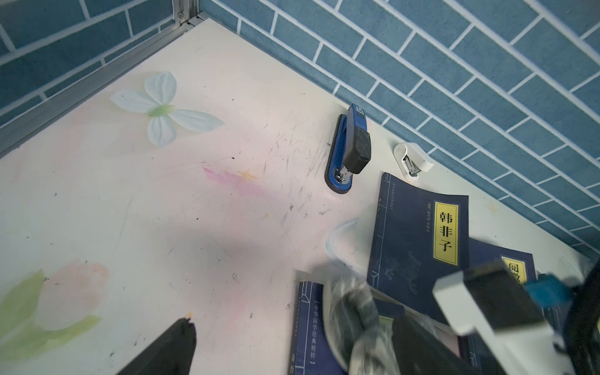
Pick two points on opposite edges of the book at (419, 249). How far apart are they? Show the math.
Actual span ≈ 13.0 cm
Edge pixels: (373, 236), (468, 263)
Apparent span = √((468 - 373)² + (263 - 236)²) = 99 px
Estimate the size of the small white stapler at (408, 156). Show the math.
Actual span ≈ 5.9 cm
Edge pixels: (398, 145), (421, 171)
Apparent span = √((421 - 398)² + (171 - 145)²) = 35 px
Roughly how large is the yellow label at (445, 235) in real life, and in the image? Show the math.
Actual span ≈ 8.5 cm
Edge pixels: (445, 262), (446, 203)
Apparent span = √((446 - 445)² + (262 - 203)²) = 59 px
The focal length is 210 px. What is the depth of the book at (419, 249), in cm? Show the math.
Depth = focal length × actual span / apparent span = 210 × 13.0 / 99 = 27.6 cm
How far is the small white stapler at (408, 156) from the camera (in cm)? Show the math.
Depth = focal length × actual span / apparent span = 210 × 5.9 / 35 = 35.4 cm
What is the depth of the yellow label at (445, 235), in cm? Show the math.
Depth = focal length × actual span / apparent span = 210 × 8.5 / 59 = 30.3 cm
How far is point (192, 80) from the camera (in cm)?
29.3
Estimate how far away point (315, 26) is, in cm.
36.2
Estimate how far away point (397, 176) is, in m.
0.360
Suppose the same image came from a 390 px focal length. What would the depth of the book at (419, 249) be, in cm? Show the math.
Depth = focal length × actual span / apparent span = 390 × 13.0 / 99 = 51.2 cm
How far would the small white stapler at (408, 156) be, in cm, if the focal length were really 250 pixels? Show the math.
Depth = focal length × actual span / apparent span = 250 × 5.9 / 35 = 42.1 cm
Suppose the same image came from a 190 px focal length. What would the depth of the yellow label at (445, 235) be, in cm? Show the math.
Depth = focal length × actual span / apparent span = 190 × 8.5 / 59 = 27.4 cm
